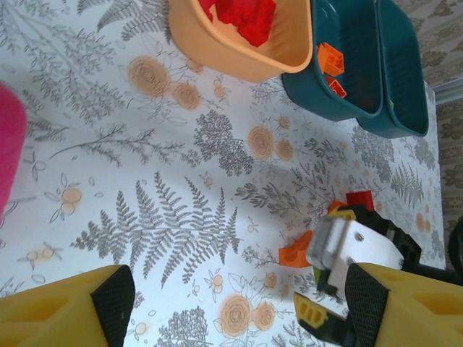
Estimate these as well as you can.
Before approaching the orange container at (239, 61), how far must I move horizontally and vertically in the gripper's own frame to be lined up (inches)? It's 0.1 inches right and 2.0 inches up.
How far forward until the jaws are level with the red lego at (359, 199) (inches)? Around 11.7 inches to go.
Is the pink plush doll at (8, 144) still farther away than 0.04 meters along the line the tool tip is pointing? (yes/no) yes
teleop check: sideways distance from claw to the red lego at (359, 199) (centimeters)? Maybe 18.8 centimeters right.
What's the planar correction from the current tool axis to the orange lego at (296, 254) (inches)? Move the gripper 2.7 inches right and 5.8 inches down.
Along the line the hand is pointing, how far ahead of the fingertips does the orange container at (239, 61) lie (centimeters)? It's 23.3 centimeters.
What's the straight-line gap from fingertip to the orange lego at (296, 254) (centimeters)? It measures 23.8 centimeters.
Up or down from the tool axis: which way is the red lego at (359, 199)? In the gripper's own frame, the vertical direction toward the red lego at (359, 199) is down.
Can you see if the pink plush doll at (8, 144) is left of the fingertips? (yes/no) yes
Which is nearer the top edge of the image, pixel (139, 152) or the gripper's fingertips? Pixel (139, 152) is closer to the top edge than the gripper's fingertips.
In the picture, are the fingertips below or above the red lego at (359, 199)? In the picture, the fingertips are below the red lego at (359, 199).
